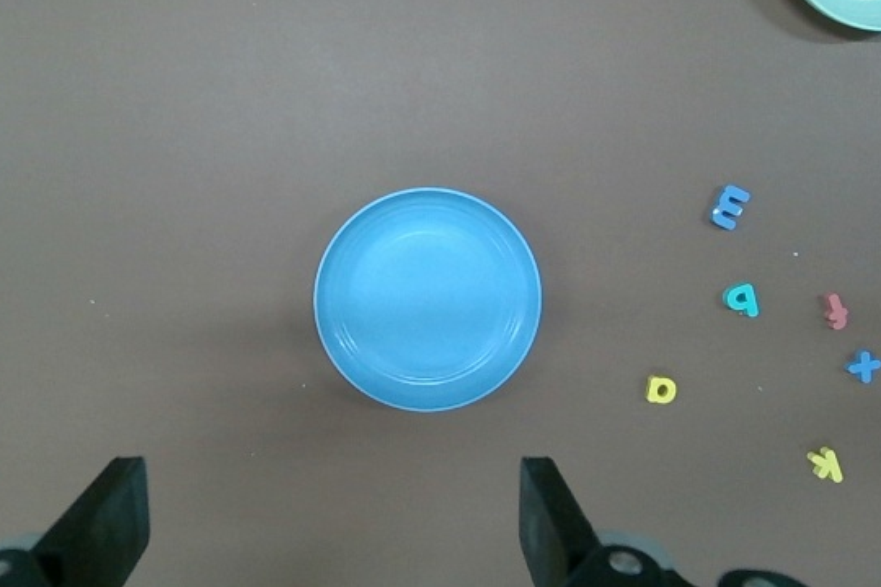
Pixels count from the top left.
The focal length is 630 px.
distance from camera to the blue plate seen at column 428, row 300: 566 millimeters
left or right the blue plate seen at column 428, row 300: right
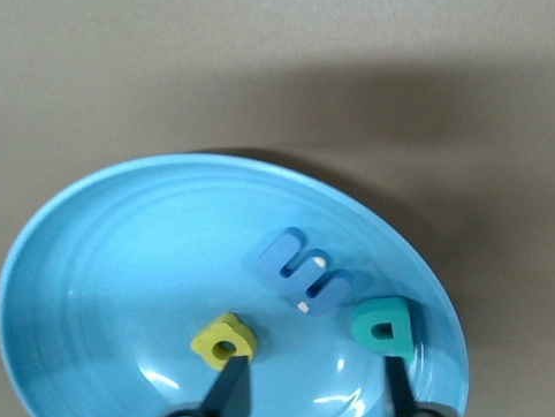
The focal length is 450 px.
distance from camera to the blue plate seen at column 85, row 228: 179 millimeters
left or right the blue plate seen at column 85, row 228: left
